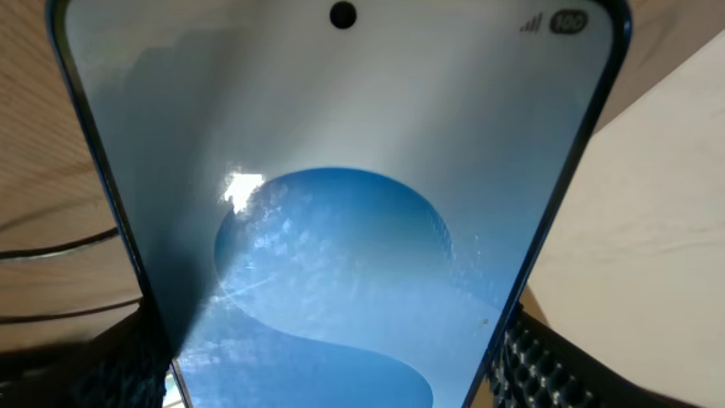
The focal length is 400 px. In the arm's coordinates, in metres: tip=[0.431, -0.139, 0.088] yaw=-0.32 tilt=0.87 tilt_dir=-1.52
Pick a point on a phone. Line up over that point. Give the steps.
Phone: at (339, 116)
Spot straight below the gripper: (328, 327)
Gap right in the image ≈ 0.015 m
Gap up in the image ≈ 0.042 m
Image right, in the arm's axes = (cos(yaw), sin(yaw)) = (cos(-0.32), sin(-0.32)) = (0.949, -0.315)
Image up, in the arm's axes = (-sin(yaw), cos(yaw)) = (0.315, 0.949)
Move = gap right · image right + gap up · image up = 0.015 · (0.949, -0.315) + 0.042 · (0.315, 0.949) = (0.027, 0.035) m
Target = tip + move = (0.431, -0.139) + (0.027, 0.035) = (0.458, -0.104) m
Distance to move = √(0.027² + 0.035²) = 0.044 m
Lined up before moving (within 0.02 m)? 0.044 ≥ 0.02, so no
